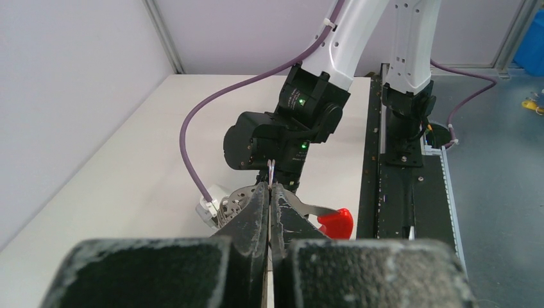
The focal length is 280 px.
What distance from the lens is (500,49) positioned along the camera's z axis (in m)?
0.722

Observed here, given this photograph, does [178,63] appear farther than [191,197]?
Yes

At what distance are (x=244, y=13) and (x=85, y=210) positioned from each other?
68.9 centimetres

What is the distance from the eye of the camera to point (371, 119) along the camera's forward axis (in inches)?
27.11

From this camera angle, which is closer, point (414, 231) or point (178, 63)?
point (414, 231)

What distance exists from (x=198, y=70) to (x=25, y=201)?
664 mm

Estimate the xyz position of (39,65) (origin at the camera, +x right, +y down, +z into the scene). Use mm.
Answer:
(-525, -202, 612)

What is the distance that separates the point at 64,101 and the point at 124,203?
307mm

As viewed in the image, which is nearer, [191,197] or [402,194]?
[402,194]

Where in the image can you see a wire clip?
(272, 172)

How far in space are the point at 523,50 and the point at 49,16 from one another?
3.792 ft

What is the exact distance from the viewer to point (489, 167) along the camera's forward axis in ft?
1.743

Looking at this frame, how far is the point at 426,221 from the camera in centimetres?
47.5

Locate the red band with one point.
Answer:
[337, 222]

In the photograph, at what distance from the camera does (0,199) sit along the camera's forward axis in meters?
0.571

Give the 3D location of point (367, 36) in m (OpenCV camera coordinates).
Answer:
(0.116, -0.147, 0.338)

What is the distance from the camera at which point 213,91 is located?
885 mm

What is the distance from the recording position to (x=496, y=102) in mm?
652

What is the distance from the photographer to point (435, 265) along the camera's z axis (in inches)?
1.26
